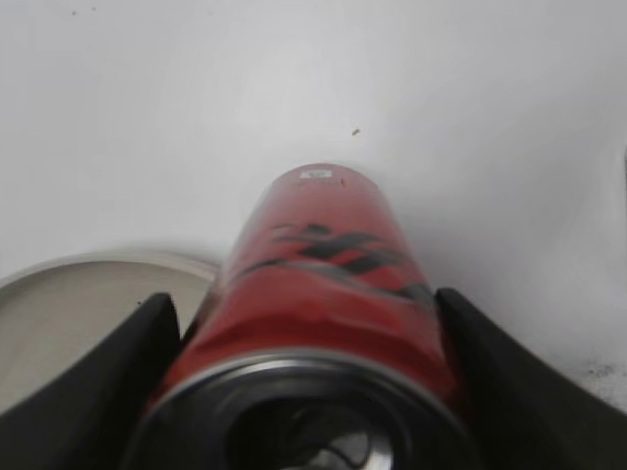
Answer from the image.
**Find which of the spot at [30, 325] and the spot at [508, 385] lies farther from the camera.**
spot at [30, 325]

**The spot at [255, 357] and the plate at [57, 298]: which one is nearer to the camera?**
spot at [255, 357]

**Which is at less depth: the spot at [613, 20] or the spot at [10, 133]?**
spot at [613, 20]

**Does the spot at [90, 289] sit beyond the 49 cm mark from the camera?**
no

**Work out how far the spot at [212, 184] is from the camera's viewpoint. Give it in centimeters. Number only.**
22.9

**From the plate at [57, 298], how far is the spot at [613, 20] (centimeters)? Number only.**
24.7

